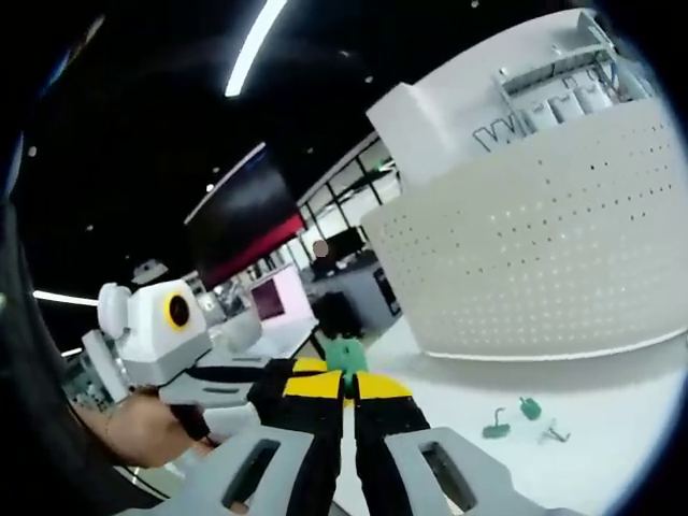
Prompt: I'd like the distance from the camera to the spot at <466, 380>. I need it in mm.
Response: approximately 364 millimeters

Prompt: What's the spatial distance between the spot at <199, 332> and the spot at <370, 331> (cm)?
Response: approximately 273 centimeters

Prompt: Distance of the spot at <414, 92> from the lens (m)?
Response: approximately 2.12 meters

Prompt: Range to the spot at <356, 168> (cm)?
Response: approximately 410 centimeters

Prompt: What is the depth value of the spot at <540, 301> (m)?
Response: approximately 0.26 meters

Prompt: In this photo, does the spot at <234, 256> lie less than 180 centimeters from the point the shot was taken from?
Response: yes

